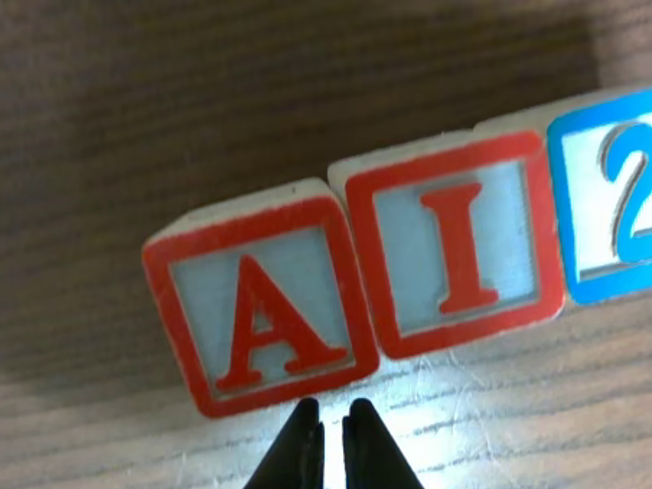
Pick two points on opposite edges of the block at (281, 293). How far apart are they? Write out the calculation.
Physical size ≈ 2.9 cm
Endpoints: (165, 325), (358, 273)
Apparent size = √((358 - 165)² + (325 - 273)²) = 200 px
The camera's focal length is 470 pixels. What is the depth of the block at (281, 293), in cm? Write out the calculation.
Depth = focal length × physical size / apparent size = 470 × 2.9 / 200 = 6.8 cm
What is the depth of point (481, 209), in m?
0.068
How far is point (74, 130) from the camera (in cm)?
8.9
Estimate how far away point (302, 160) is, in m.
0.094
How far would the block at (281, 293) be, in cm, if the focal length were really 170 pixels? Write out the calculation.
Depth = focal length × physical size / apparent size = 170 × 2.9 / 200 = 2.5 cm
